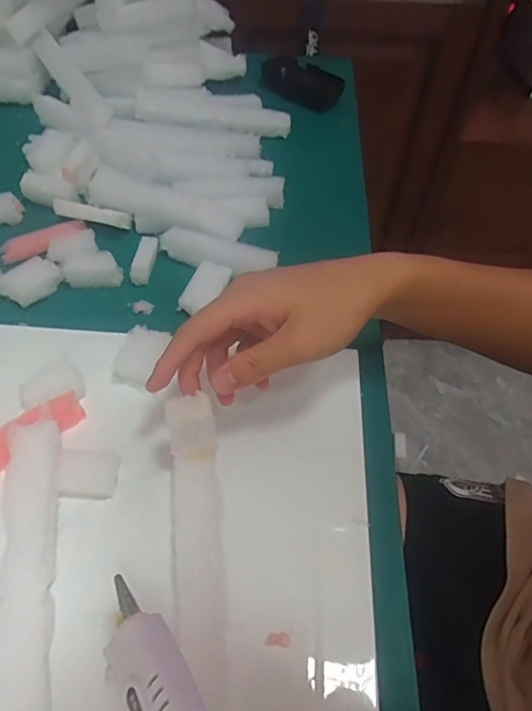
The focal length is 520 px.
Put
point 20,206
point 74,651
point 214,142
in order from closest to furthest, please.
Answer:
point 74,651 → point 20,206 → point 214,142

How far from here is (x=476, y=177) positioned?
3.396 feet

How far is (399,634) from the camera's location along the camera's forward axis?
326 millimetres

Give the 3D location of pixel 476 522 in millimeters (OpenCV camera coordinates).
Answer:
(192, 152, 474)

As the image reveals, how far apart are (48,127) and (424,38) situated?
584 millimetres

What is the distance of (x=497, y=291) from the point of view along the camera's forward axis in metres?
0.354

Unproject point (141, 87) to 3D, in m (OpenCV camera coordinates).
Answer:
(-0.141, -0.303, 0.587)

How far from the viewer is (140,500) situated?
1.141 feet

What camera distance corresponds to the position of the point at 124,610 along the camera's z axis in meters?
0.234

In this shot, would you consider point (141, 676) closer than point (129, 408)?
Yes

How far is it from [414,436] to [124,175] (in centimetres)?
95.9

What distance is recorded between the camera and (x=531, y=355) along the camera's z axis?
391 millimetres

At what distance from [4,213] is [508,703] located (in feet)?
2.006

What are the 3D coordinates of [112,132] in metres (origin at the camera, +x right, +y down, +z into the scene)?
(-0.159, -0.230, 0.535)

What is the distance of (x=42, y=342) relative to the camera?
1.352 feet

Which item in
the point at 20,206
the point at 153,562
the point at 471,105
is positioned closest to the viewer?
the point at 153,562

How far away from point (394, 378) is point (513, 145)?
57.1cm

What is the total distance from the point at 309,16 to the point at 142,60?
297mm

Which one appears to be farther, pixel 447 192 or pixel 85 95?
pixel 447 192

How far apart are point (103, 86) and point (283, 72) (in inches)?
9.74

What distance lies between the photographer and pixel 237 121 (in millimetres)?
607

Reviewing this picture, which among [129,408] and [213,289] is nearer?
[129,408]

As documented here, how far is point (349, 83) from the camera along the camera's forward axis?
0.677m
